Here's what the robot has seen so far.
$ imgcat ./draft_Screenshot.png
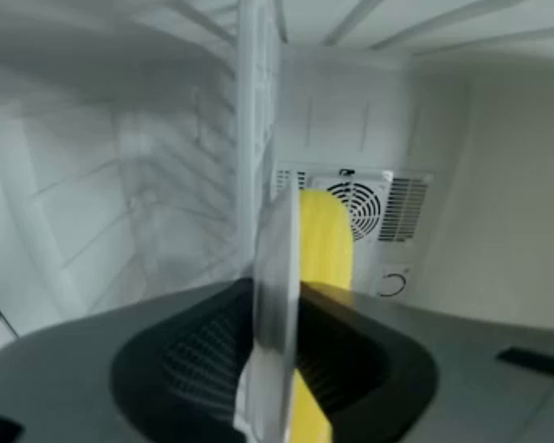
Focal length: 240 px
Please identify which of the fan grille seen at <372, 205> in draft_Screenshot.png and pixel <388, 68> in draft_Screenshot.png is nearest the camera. pixel <388, 68> in draft_Screenshot.png
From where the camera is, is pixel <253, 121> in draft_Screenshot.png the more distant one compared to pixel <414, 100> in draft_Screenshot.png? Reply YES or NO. NO
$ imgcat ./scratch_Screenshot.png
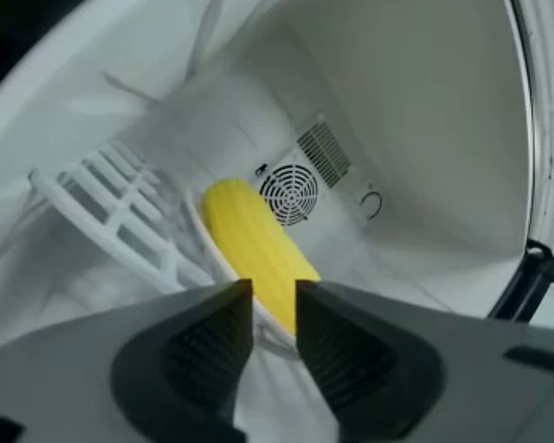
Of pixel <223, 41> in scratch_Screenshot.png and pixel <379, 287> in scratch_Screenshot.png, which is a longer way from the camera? pixel <379, 287> in scratch_Screenshot.png
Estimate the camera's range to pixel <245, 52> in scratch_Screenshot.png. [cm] 21.3 centimetres
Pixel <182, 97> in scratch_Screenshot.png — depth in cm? 21.4 centimetres
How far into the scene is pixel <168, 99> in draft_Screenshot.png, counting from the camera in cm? 22.5 centimetres
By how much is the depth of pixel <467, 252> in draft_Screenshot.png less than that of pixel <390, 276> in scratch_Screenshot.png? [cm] 10.1 centimetres
